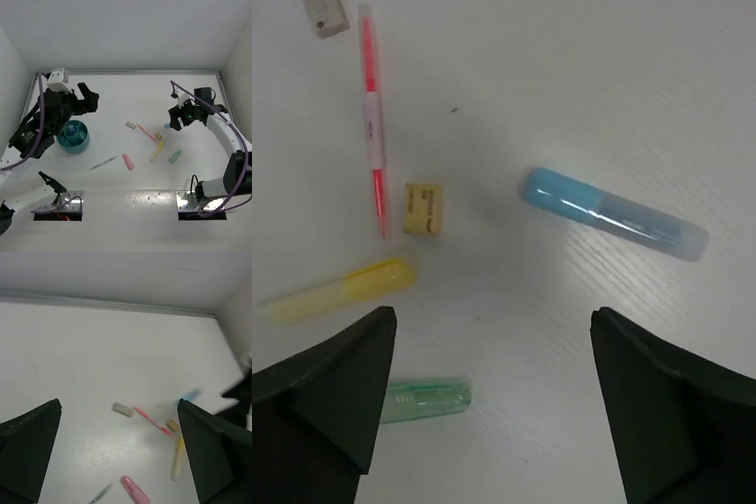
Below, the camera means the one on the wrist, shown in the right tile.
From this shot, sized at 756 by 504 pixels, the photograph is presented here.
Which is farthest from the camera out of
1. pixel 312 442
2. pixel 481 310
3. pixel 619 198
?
pixel 481 310

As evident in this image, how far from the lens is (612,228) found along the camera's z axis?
0.257 m

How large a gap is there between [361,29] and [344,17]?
0.012 meters

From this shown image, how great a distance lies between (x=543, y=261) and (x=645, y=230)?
6.7 cm

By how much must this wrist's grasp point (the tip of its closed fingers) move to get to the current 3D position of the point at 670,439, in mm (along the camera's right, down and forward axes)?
(38, 15, -65)

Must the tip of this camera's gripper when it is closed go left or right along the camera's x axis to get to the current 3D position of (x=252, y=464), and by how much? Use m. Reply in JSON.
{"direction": "left", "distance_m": 0.034}

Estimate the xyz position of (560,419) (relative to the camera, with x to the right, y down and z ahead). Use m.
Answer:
(0.039, 0.117, 0.286)

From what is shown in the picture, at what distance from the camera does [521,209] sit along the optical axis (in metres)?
0.269

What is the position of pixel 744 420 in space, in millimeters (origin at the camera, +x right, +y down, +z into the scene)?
(34, 24, 58)

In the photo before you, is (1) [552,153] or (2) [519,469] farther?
(2) [519,469]

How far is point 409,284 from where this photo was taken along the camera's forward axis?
0.275 metres

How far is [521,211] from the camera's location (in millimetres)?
269

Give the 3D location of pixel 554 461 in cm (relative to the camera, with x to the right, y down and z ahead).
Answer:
(3.6, 14.8, 29.0)

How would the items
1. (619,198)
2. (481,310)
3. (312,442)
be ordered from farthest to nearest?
(481,310)
(619,198)
(312,442)

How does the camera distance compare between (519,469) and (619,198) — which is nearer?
(619,198)

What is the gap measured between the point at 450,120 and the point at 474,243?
80mm

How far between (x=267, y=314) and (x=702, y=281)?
11.66 inches

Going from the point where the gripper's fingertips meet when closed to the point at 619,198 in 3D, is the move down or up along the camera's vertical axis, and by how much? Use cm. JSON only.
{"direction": "up", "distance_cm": 5.6}

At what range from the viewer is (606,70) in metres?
0.256

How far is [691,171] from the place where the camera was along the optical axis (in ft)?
0.856

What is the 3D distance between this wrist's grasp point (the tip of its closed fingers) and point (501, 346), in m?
0.139

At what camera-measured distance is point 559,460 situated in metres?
0.289

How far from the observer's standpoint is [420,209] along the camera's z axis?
0.261m

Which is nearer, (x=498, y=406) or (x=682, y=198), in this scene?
(x=682, y=198)

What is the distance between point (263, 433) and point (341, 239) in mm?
227

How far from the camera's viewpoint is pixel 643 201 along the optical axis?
0.868 feet

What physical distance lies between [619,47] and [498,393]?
23.7 cm
